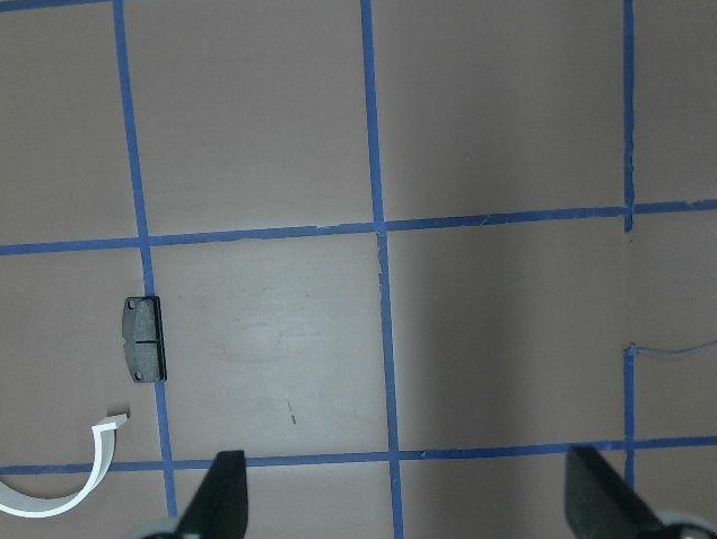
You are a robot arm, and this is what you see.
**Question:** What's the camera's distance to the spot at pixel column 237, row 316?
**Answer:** Roughly 535 millimeters.

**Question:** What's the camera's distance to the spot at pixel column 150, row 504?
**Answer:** Roughly 566 millimeters.

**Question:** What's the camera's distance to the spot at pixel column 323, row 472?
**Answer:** Roughly 551 millimeters.

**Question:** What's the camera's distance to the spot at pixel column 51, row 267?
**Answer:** Roughly 538 millimeters.

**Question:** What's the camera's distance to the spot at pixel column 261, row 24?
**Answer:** Roughly 498 millimeters.

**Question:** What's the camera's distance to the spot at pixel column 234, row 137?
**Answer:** Roughly 513 millimeters.

